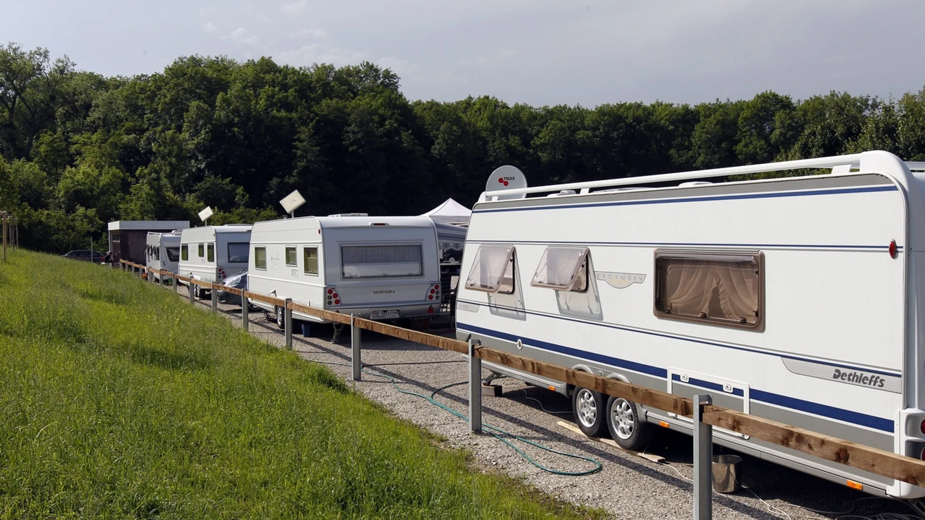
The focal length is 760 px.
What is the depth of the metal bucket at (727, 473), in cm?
598.0
